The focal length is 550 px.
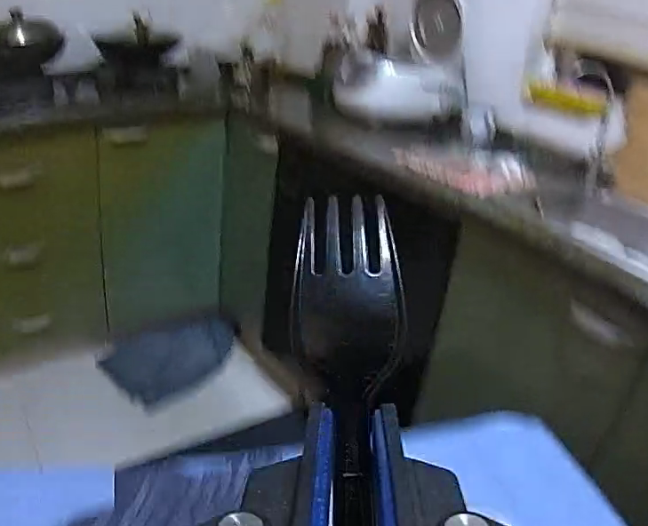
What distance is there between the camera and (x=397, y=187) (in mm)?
1063

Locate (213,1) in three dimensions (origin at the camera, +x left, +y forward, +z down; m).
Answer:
(0.432, 1.918, -1.012)

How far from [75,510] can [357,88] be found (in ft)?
4.12

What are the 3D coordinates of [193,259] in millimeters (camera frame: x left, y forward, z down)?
(422, 1737, -12)

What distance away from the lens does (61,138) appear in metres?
1.30

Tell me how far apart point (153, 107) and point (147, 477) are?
1.21 meters

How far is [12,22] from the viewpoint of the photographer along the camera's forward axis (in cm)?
125.5

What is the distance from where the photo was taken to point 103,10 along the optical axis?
5.497 ft

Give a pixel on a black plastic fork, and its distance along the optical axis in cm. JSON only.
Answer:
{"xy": [345, 294], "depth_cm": 13.2}

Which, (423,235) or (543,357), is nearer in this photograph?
(543,357)

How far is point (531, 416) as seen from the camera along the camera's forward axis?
35.73 inches

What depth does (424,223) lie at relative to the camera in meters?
1.03

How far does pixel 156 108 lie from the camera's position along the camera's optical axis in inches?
56.12

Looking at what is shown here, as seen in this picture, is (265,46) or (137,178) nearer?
(137,178)

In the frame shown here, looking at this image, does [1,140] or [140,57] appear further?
[140,57]

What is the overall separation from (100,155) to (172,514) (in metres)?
1.21

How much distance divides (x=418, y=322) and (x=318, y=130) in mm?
540

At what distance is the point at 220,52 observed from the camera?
1.78 m
